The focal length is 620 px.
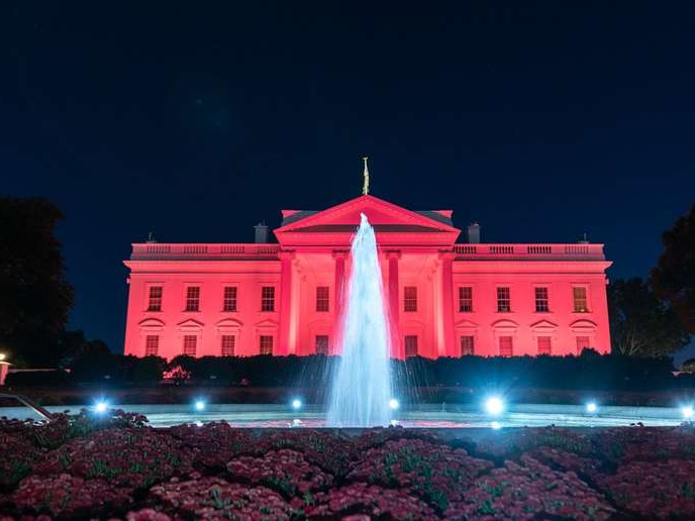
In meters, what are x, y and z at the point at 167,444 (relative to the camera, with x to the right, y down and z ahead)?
(-2.08, 2.13, 7.17)

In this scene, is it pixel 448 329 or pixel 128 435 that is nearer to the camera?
pixel 128 435

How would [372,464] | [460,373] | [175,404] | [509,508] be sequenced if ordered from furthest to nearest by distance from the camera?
[460,373], [175,404], [372,464], [509,508]

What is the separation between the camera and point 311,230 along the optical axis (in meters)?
37.3

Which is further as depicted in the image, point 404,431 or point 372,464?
point 404,431

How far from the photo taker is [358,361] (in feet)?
54.0

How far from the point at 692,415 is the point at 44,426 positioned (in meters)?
14.5

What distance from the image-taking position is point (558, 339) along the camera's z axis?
133ft

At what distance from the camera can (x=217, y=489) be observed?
18.4ft

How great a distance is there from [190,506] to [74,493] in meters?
1.11

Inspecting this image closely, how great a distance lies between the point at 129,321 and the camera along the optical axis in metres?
40.8

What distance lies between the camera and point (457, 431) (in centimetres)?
848

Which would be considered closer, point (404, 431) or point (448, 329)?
point (404, 431)

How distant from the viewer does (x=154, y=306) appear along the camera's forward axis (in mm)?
41283

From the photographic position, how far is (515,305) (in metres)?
41.1

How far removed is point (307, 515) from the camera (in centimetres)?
548

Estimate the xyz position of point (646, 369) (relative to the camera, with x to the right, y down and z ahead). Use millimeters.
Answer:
(13412, 4882, 27500)

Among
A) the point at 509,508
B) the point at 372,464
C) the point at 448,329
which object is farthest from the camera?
the point at 448,329

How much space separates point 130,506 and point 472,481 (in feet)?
10.6

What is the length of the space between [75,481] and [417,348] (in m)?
35.7

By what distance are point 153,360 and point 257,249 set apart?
549 inches

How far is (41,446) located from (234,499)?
3497 millimetres

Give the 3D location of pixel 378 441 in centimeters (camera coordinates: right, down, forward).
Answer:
(39, 228, 777)
